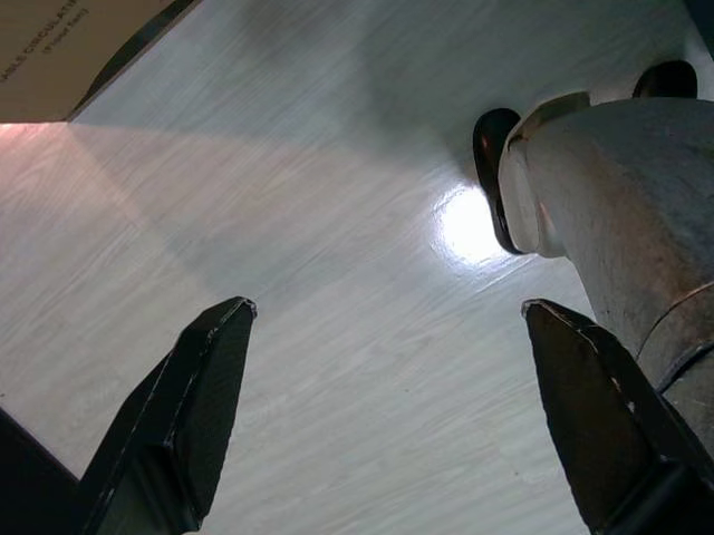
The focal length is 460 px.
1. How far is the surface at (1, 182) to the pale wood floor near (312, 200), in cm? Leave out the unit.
46.3
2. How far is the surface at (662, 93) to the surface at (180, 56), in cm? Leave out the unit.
57.9
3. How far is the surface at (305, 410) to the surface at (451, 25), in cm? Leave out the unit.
57.9
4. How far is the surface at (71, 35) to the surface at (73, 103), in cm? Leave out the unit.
13.5
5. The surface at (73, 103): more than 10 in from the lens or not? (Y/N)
Y
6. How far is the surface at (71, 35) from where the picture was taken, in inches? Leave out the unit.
18.1
